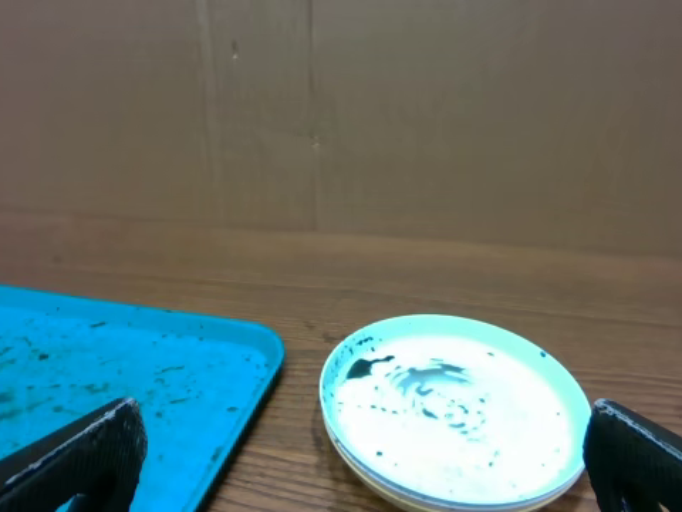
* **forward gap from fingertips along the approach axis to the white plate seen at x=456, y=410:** 18.0cm
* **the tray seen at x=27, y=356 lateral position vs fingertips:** Left 28.5cm
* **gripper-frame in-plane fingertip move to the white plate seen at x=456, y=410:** Right 6.6cm, down 16.5cm
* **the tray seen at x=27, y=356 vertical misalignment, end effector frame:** Down 16.8cm
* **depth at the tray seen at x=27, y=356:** 38.6cm
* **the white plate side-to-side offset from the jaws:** Right 6.6cm
